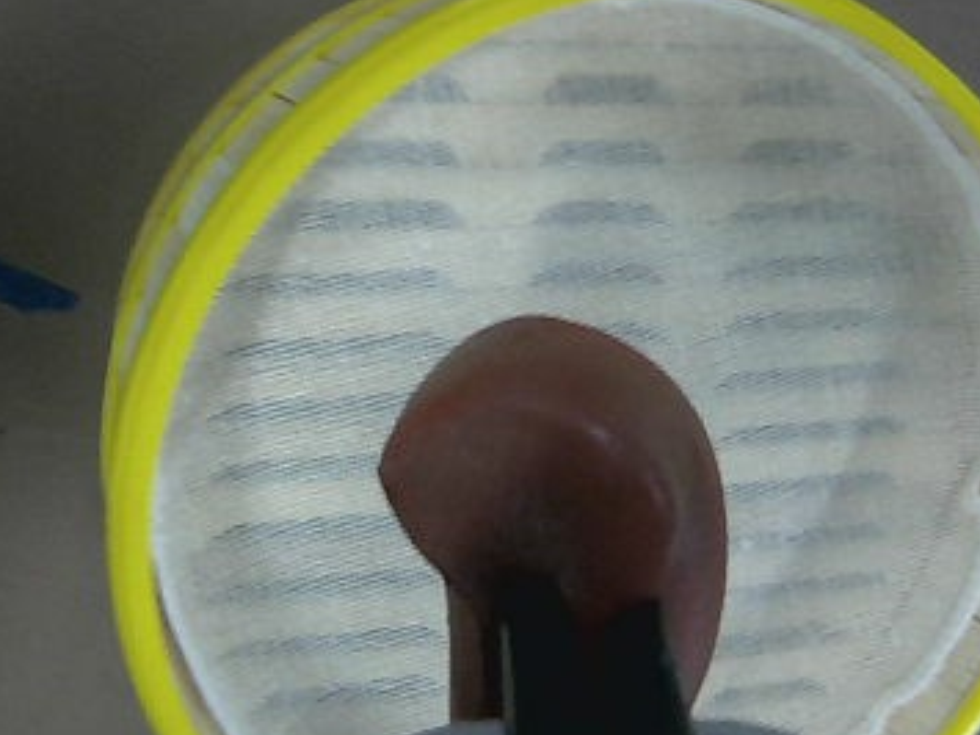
In the wrist cam view, is the glossy reddish-brown rounded bun up or down from where the gripper points, and by how much, in centimeters? Format: JSON Use signs: + is down.
Answer:
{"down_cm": -3}
What's the camera's distance to the glossy reddish-brown rounded bun, in centimeters? Format: JSON
Answer:
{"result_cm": 16}
